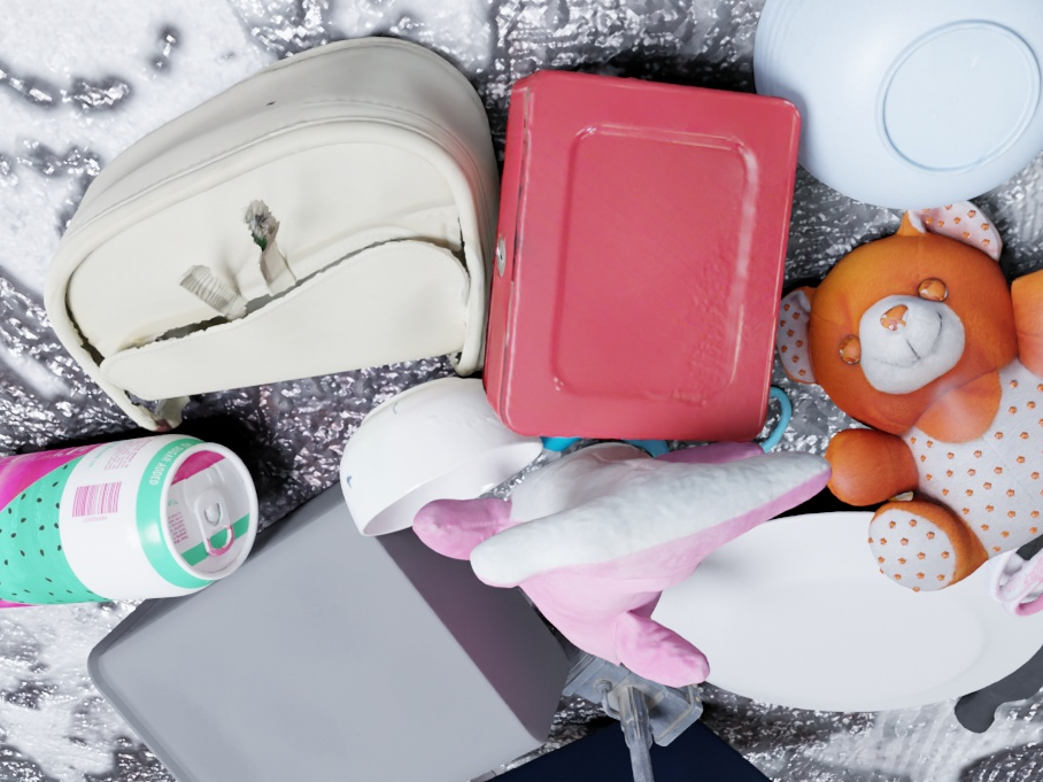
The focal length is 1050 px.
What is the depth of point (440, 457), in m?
0.523
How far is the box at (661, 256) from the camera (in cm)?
48.1
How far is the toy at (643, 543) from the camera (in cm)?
52.3
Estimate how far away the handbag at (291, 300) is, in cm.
50.8
